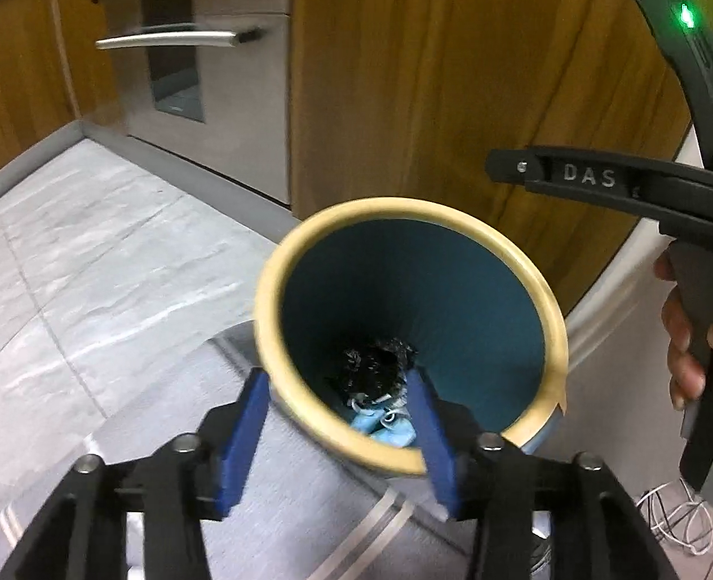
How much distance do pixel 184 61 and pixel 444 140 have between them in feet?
1.53

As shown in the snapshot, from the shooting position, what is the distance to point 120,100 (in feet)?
2.07

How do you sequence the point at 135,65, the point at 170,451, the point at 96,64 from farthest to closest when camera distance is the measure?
the point at 96,64 → the point at 135,65 → the point at 170,451

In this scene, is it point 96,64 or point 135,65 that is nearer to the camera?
point 135,65

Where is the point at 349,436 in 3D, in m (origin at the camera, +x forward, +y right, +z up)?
(0.192, -0.003, -0.086)

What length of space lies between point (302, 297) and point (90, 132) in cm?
120.2

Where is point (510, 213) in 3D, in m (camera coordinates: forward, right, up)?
(0.349, 0.171, 0.084)

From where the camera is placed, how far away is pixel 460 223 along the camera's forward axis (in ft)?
1.12

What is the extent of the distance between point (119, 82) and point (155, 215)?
372 millimetres

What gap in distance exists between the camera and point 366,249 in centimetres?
36.1

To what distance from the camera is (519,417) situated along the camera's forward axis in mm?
216

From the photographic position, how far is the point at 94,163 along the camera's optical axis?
2.705ft

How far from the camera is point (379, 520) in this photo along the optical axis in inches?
7.37

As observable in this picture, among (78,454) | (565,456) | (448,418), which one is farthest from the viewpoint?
(565,456)

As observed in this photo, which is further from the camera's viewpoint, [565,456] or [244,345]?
[565,456]

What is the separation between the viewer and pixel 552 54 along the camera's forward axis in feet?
0.71

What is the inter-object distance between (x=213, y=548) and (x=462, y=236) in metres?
0.35

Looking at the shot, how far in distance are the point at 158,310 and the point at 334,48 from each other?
49.5 cm

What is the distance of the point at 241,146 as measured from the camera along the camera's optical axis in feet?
1.71

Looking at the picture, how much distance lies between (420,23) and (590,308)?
0.32m

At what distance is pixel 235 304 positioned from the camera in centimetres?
56.4

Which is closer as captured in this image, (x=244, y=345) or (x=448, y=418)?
(x=448, y=418)

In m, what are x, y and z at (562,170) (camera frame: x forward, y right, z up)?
(0.109, 0.079, 0.045)
